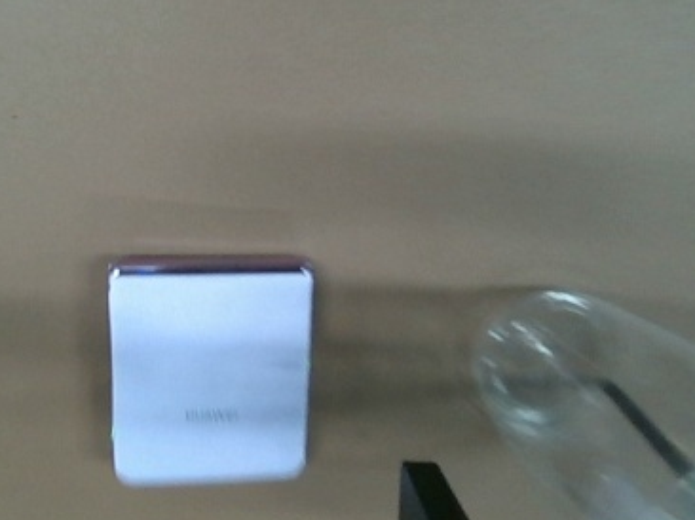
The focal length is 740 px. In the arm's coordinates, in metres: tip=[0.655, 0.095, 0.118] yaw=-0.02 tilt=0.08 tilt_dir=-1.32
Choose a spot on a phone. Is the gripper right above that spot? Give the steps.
Phone: at (211, 369)
Where the gripper would land: (201, 317)
Error right in the image ≈ 0.003 m
Error up in the image ≈ -0.021 m
Image right, in the arm's axes = (cos(yaw), sin(yaw)) = (cos(-0.02), sin(-0.02)) = (1.000, -0.020)
Image up, in the arm's axes = (-sin(yaw), cos(yaw)) = (0.020, 1.000)
Move = error right · image right + error up · image up = 0.003 · (1.000, -0.020) + (-0.021) · (0.020, 1.000) = (0.003, -0.021) m
Target = tip + move = (0.655, 0.095) + (0.003, -0.021) = (0.658, 0.074) m
Length of the move = √(0.003² + (-0.021)²) = 0.021 m
Lined up (within 0.02 m)? 0.021 ≥ 0.02, so no
